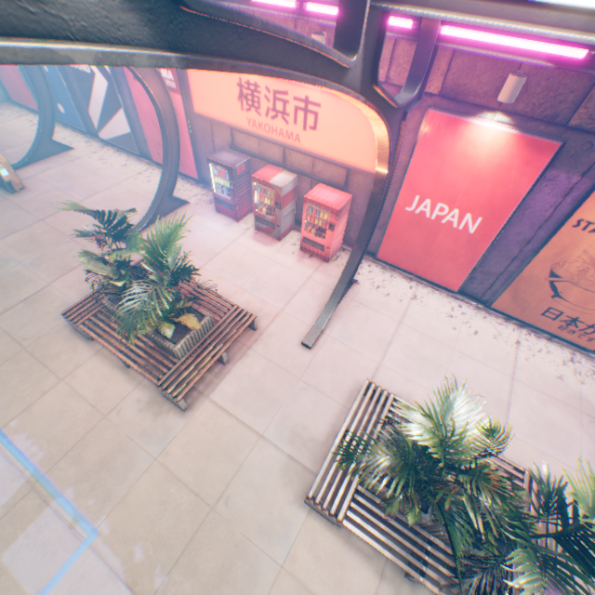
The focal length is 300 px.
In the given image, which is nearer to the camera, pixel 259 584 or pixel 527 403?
pixel 259 584

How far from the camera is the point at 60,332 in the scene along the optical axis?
7.59m

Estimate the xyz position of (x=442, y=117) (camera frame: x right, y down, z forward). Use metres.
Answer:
(3.11, -3.87, 6.41)

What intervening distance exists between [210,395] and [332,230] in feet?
18.2

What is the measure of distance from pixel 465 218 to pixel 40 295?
38.0ft

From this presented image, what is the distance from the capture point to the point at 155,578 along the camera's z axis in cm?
482

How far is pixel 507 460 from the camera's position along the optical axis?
18.7ft

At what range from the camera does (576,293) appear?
7.20 meters

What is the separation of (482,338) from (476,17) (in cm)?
758

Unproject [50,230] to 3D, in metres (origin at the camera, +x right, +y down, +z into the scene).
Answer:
(-8.33, -2.27, 10.04)

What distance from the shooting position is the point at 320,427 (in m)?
6.49

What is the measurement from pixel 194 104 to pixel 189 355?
8061 millimetres

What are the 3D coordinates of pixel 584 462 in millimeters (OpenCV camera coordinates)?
(6127, 3525, 6355)

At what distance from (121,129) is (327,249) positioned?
34.9 feet

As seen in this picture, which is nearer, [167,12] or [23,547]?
[167,12]

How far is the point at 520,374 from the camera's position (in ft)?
25.0

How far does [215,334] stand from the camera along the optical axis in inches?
280

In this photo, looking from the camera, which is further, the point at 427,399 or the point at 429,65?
the point at 427,399

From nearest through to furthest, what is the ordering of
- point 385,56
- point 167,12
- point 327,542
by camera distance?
point 167,12
point 327,542
point 385,56

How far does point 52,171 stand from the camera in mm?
12352

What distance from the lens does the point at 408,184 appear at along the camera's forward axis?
7.69 m

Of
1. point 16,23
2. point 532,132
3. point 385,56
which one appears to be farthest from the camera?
point 385,56

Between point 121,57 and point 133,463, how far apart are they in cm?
674
